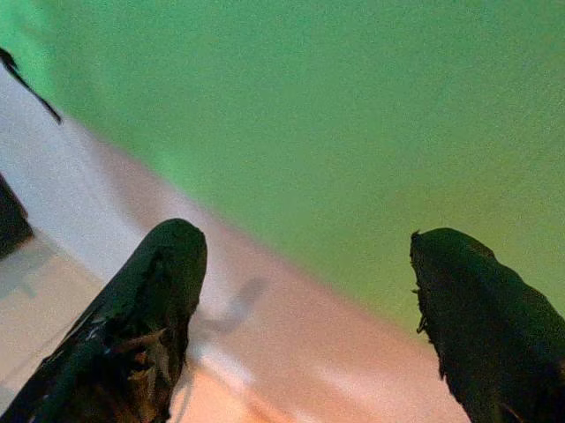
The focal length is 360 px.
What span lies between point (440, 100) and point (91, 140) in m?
0.268

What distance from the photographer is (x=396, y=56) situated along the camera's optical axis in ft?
0.427

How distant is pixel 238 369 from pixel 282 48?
23.26 inches

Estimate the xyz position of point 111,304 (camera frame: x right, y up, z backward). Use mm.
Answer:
(-31, -18, -64)

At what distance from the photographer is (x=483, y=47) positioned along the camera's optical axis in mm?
116

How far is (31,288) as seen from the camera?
2.655 ft

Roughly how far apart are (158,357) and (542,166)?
0.475ft

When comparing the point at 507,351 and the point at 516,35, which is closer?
the point at 507,351

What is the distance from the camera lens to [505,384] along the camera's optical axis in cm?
6.2

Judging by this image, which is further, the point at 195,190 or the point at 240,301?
the point at 240,301

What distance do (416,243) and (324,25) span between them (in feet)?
0.294

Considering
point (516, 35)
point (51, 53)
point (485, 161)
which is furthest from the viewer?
point (51, 53)

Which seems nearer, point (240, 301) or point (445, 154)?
point (445, 154)

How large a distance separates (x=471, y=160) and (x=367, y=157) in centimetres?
4.3

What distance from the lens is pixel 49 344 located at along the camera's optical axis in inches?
29.62

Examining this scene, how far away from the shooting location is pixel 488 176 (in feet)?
0.476

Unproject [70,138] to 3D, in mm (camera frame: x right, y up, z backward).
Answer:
(-185, 59, -311)

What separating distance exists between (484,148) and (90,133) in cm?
27.5

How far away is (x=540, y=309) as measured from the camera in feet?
0.211

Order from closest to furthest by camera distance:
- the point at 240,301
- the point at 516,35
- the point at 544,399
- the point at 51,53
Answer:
the point at 544,399
the point at 516,35
the point at 51,53
the point at 240,301

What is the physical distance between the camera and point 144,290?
0.067 m

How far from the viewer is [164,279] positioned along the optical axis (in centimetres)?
7.3

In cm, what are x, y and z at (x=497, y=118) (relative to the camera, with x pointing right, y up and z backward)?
(7.8, 3.2, -12.9)
